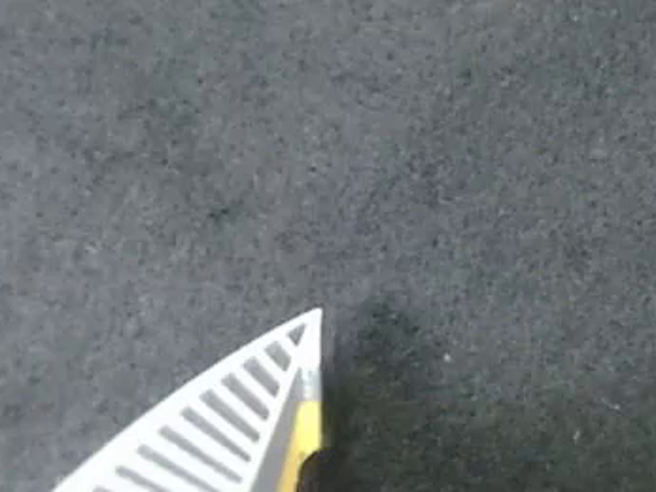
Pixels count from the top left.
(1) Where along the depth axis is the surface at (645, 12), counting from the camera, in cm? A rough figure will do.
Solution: ~14 centimeters
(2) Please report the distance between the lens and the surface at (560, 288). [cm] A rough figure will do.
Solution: ~13 centimeters
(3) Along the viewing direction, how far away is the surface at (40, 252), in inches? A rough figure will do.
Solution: ~5 inches
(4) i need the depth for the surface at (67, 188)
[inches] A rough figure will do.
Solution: ~5 inches
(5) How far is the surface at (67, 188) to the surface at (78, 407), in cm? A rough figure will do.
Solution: ~3 centimeters
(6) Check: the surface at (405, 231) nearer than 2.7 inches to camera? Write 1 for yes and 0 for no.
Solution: 0
